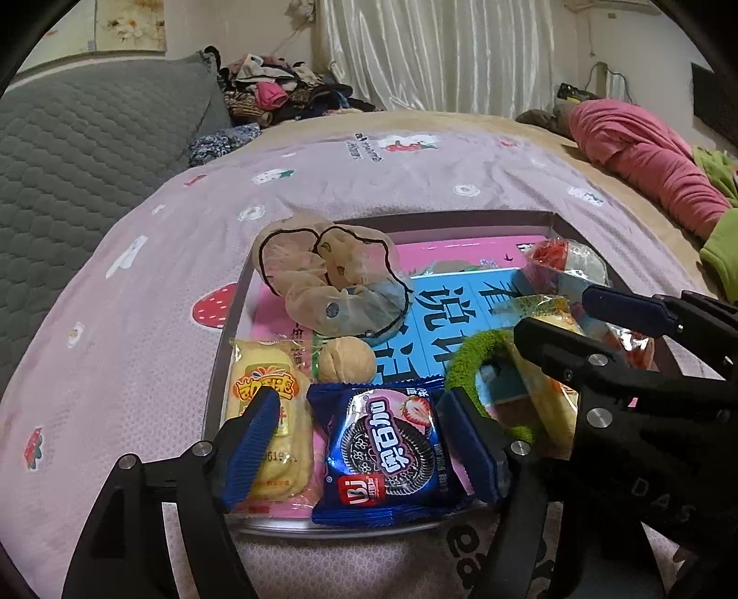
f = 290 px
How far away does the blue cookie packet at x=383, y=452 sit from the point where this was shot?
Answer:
4 inches
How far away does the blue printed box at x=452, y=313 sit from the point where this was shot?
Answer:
8 inches
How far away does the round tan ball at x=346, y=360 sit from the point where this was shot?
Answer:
6 inches
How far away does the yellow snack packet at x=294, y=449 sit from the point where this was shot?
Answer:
5 inches
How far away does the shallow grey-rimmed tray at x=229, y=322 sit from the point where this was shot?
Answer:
7 inches
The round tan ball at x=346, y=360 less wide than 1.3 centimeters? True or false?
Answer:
False
